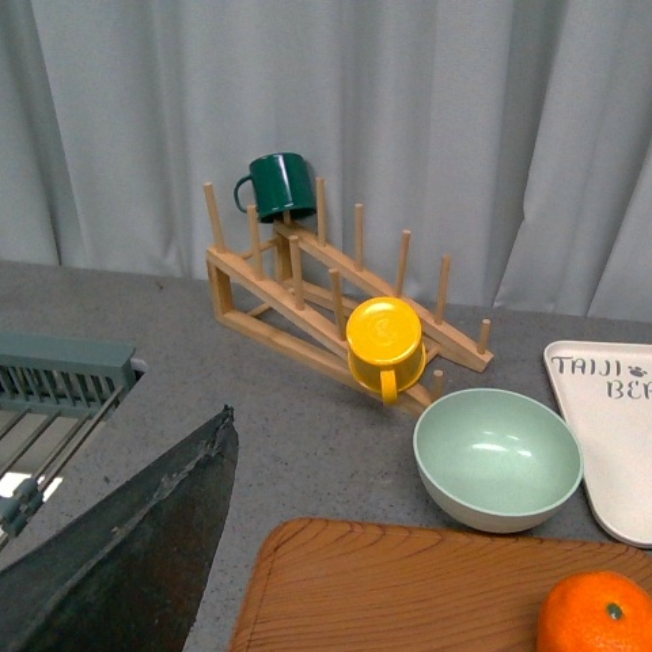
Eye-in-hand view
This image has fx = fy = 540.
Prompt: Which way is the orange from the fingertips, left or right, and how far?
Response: Maybe 9.7 cm right.

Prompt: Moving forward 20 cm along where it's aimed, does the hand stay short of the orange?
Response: nope

